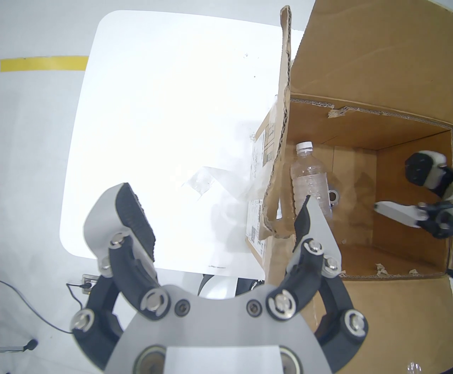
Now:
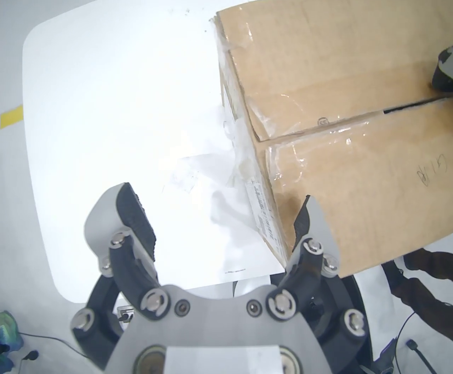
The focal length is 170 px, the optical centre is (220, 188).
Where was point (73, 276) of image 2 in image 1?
[79, 232]
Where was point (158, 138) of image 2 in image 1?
[191, 144]
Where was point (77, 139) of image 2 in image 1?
[124, 121]
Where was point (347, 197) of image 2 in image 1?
hidden
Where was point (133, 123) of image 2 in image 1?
[176, 126]
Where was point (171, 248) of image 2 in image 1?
[173, 234]
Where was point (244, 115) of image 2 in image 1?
[270, 164]
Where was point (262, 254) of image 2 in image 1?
[242, 261]
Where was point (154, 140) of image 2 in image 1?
[188, 144]
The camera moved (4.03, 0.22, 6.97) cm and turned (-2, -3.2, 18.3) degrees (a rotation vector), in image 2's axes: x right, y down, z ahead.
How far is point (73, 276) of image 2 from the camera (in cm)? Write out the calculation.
Match in image 1: (79, 232)
Lens distortion: too large to triangulate
Estimated depth ≈ 31.0 cm
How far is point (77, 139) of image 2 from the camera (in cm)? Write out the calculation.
Match in image 1: (124, 121)
Lens distortion: too large to triangulate
Estimated depth ≈ 30.5 cm
